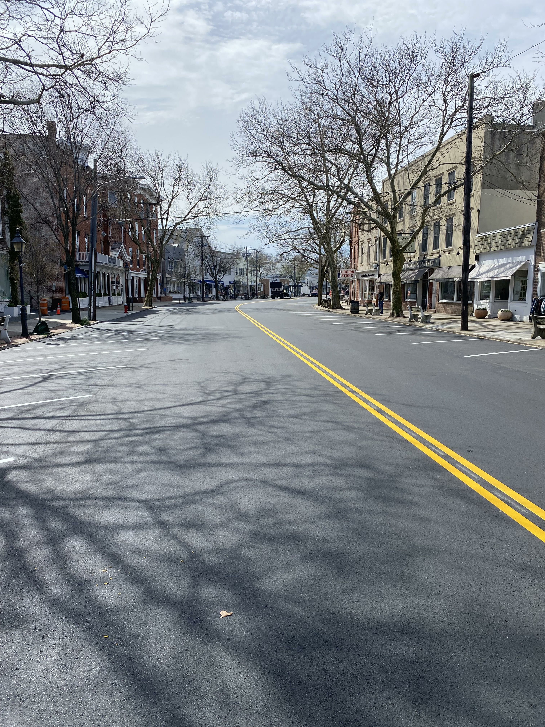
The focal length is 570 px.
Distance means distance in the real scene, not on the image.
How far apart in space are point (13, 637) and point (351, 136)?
29.9m

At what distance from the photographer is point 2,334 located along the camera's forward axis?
1809cm

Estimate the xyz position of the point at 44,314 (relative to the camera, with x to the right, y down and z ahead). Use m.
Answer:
(-13.41, -2.90, 33.25)

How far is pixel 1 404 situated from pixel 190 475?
4.77m

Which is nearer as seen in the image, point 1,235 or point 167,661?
point 167,661

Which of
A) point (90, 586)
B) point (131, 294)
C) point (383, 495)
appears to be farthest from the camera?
point (131, 294)

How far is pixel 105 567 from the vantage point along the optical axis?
354cm

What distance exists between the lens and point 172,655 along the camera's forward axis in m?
2.70

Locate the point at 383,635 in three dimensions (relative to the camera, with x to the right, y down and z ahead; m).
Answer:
(0.56, 1.37, 2.85)

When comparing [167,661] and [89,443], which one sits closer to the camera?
[167,661]

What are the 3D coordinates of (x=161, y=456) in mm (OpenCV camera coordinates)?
(-1143, 956, 5801)

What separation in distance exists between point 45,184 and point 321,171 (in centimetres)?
1390

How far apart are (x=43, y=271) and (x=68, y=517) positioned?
3276cm

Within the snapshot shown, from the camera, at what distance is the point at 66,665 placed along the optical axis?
2637 mm

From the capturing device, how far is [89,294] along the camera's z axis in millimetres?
29156

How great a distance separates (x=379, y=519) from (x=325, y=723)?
6.71ft

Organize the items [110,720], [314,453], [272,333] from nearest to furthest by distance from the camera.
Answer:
[110,720]
[314,453]
[272,333]

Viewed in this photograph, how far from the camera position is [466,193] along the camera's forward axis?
875 inches

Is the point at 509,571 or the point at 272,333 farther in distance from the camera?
the point at 272,333

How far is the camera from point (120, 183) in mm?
38594

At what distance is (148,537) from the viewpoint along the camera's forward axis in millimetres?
3961

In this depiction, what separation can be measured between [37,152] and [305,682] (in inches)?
1116

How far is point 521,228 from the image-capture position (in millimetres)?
26719
